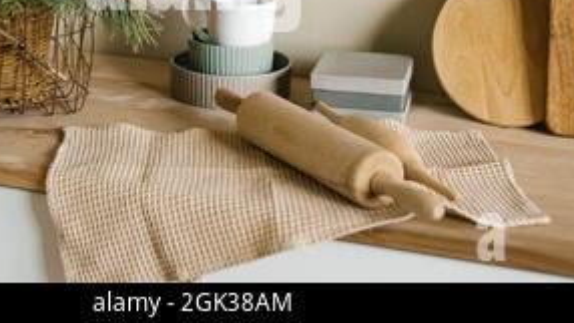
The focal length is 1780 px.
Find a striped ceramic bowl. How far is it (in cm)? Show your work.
Position in the image: (239, 85)
Edge pixels: (171, 85), (290, 79)
Apparent size = √((290 - 171)² + (85 - 79)²) = 119 px
Real size ≈ 15.0 cm
Distance = focal length × real size / apparent size = 1780 × 15.0 / 119 = 224.4 cm
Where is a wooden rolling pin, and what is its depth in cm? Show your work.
Position in the image: (328, 153)
Edge pixels: (215, 93), (444, 213)
Apparent size = √((444 - 215)² + (213 - 93)²) = 259 px
Real size ≈ 28.0 cm
Distance = focal length × real size / apparent size = 1780 × 28.0 / 259 = 192.4 cm
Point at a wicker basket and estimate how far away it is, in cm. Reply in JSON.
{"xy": [11, 63], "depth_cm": 217.7}
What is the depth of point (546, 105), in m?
2.15
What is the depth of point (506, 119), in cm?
217.9
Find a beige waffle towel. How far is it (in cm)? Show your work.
Position in the image: (231, 199)
Edge pixels: (51, 207), (516, 187)
Apparent size = √((516 - 51)² + (207 - 187)²) = 465 px
Real size ≈ 51.2 cm
Distance = focal length × real size / apparent size = 1780 × 51.2 / 465 = 196.0 cm
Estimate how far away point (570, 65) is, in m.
2.13
